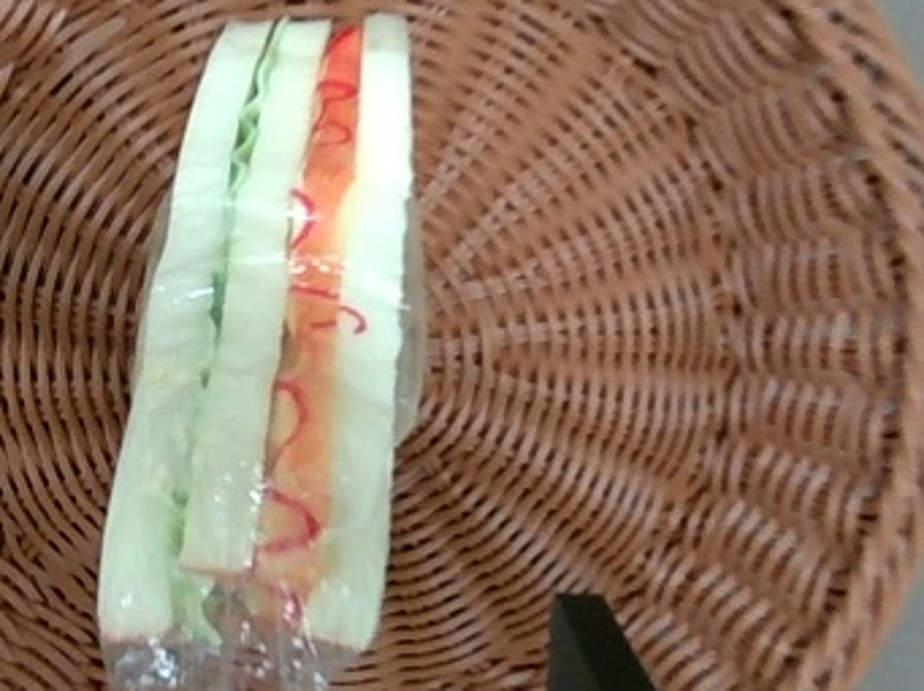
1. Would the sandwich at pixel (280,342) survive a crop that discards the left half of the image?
No
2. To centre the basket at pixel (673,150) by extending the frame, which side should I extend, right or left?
Right
